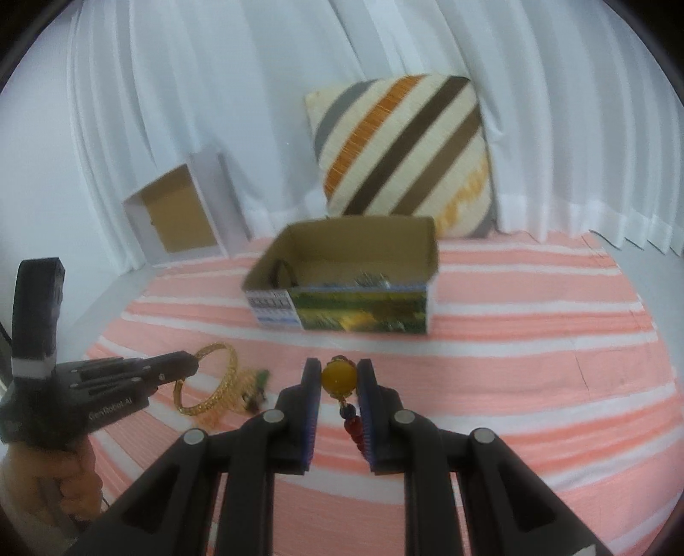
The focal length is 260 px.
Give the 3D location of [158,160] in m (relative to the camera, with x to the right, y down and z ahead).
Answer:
(-0.594, -0.445, 0.633)

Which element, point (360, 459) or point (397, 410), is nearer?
point (397, 410)

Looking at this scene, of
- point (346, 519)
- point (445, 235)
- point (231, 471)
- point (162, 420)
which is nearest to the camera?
point (231, 471)

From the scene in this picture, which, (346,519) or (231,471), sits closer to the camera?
(231,471)

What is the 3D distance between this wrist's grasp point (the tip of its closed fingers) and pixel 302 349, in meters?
0.248

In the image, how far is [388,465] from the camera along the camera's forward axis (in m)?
0.063

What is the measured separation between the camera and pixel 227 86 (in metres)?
0.459

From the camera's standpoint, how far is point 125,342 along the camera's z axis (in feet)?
1.560

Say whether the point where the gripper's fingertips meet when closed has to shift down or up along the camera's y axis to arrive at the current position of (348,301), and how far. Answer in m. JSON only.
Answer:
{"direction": "up", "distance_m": 0.028}

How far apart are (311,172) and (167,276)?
55.4cm

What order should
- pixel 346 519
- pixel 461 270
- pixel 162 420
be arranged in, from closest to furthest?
1. pixel 346 519
2. pixel 162 420
3. pixel 461 270

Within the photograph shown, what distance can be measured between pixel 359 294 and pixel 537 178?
1.525 ft

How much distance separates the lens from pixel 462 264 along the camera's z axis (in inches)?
17.70

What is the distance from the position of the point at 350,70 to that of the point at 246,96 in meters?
0.253

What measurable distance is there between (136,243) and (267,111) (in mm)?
790

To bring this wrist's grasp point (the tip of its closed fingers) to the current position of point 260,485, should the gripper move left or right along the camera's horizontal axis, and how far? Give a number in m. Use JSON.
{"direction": "left", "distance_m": 0.019}

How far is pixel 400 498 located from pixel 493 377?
17.4cm

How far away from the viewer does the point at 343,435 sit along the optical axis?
0.830 feet

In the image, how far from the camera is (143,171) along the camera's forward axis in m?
0.666

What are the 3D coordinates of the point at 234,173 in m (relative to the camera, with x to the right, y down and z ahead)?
(-0.291, -0.343, 0.639)

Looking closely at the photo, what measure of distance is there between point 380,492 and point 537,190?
0.598m

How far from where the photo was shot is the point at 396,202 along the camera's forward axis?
504 mm

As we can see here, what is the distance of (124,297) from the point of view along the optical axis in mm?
699

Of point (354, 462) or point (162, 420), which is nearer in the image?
point (354, 462)

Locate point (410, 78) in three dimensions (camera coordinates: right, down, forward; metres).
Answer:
(0.155, -0.460, 0.399)

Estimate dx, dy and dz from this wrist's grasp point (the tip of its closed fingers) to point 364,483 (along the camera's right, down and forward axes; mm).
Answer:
(25, 145, 76)

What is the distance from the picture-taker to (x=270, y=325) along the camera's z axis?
41.5 centimetres
